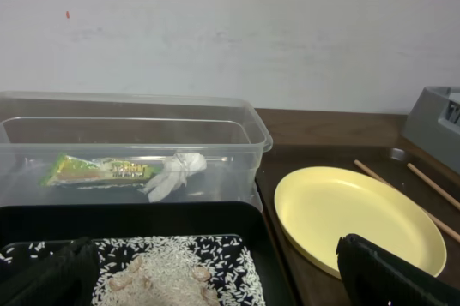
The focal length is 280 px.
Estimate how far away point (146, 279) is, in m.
0.247
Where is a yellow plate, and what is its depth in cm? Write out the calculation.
Position in the image: (335, 202)
Opposite edges: (282, 223), (431, 220)
Size in pixels = sqrt((431 - 282)^2 + (223 - 220)^2) = 149 px
Physical size ≈ 17.4 cm
Distance = focal length * physical size / size in pixels = 280 * 17.4 / 149 = 32.7 cm
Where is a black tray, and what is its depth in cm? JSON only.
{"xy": [11, 225], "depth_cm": 26.2}
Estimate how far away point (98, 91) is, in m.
0.564
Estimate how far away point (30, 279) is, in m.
0.067
